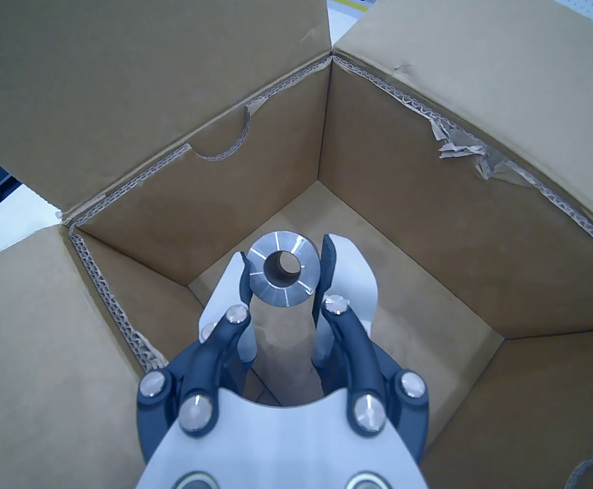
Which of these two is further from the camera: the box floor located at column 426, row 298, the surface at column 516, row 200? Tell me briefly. The box floor located at column 426, row 298, I'd say.
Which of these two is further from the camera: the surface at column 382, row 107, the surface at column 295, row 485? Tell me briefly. The surface at column 382, row 107, I'd say.
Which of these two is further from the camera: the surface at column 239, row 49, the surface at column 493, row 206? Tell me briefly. The surface at column 493, row 206, I'd say.
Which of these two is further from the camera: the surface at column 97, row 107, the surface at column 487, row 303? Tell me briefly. The surface at column 487, row 303, I'd say.
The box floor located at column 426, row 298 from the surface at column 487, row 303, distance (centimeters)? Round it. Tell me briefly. About 6cm, straight-line.
